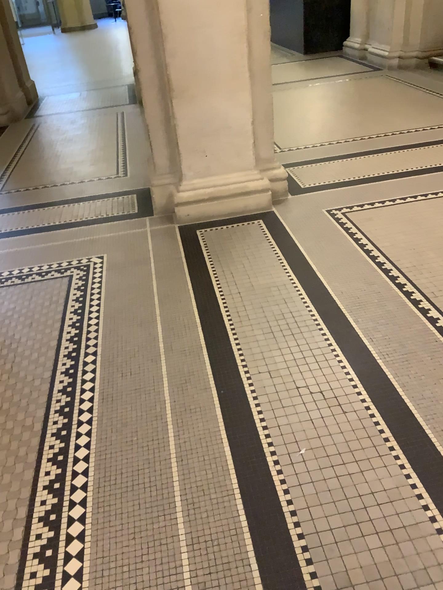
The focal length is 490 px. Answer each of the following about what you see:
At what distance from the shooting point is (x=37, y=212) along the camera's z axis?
4.01 meters

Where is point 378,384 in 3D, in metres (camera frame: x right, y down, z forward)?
(0.65, 0.40, 2.02)

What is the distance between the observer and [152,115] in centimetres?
347

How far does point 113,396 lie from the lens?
213 cm

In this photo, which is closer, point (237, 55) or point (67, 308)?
point (67, 308)

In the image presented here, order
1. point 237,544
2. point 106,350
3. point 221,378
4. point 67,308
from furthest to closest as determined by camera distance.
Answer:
point 67,308, point 106,350, point 221,378, point 237,544

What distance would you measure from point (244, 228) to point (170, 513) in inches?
84.8

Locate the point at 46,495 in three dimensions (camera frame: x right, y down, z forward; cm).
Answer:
(-61, 73, 173)

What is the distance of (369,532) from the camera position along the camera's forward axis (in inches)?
59.4

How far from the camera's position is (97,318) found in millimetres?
2639

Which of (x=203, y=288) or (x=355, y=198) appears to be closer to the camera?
(x=203, y=288)

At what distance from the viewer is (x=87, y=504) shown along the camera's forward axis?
169cm

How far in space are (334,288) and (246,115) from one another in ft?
4.70

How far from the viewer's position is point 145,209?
3.80 m

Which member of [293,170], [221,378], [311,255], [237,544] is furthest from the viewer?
[293,170]

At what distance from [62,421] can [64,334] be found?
0.63 meters

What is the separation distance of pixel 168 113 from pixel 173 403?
214 centimetres

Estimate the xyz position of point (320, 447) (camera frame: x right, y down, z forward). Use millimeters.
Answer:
(364, 576, 1790)

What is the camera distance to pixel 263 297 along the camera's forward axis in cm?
265

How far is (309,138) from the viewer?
190 inches

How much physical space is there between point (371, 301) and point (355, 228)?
33.8 inches

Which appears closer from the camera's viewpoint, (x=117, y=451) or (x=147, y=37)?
(x=117, y=451)

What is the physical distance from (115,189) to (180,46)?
151 centimetres
